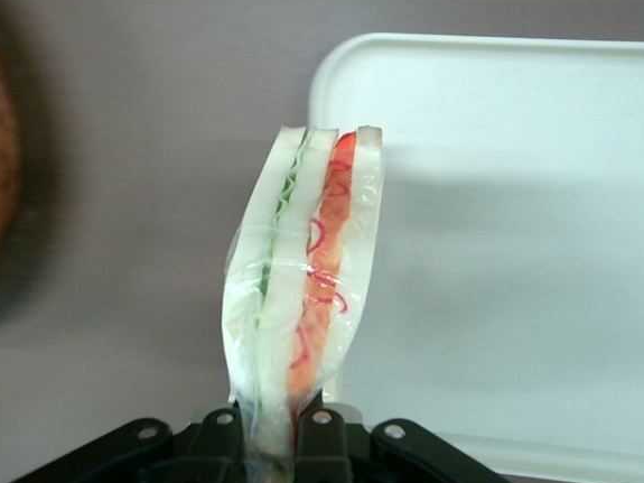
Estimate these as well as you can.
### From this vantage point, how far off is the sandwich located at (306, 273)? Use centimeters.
Approx. 12.6 cm.

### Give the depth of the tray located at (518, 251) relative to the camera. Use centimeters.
Approx. 25.4 cm.

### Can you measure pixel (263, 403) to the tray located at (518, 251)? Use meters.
Approx. 0.193 m.

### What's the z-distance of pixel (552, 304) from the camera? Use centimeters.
Approx. 26.0 cm.

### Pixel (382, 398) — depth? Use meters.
Approx. 0.294 m.

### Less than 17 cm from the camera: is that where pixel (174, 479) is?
Yes.

